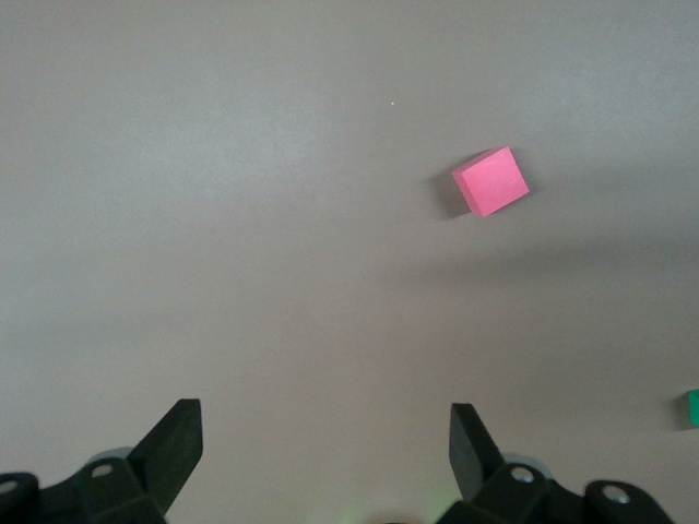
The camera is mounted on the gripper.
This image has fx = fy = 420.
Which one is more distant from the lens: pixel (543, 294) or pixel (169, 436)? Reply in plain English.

Comparing pixel (169, 436) and pixel (543, 294), the more distant object is pixel (543, 294).

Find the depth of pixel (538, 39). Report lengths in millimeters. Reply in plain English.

The depth of pixel (538, 39) is 500 mm.

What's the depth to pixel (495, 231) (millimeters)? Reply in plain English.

Along the camera's viewing axis, pixel (495, 231) is 556 mm out.

